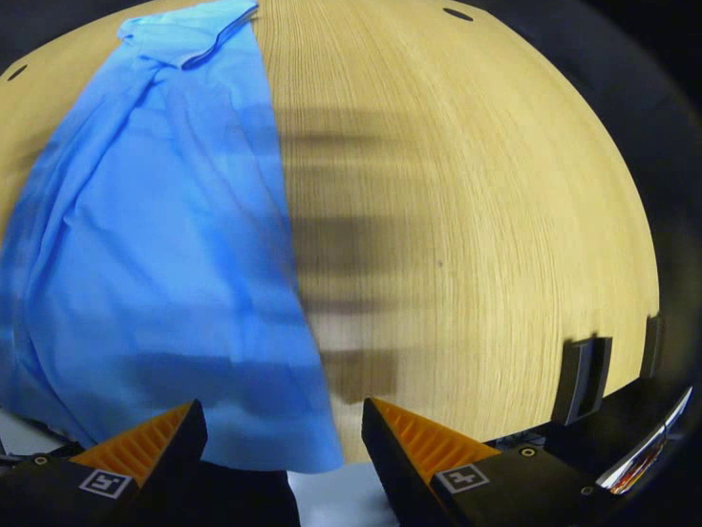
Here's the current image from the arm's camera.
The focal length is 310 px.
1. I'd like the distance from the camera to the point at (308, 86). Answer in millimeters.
221
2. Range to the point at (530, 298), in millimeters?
200
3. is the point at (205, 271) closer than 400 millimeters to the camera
yes
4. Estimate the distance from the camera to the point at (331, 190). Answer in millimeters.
198
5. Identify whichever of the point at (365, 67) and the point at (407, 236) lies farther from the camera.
point at (365, 67)
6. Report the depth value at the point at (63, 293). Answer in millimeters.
145
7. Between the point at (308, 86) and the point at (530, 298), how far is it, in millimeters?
257
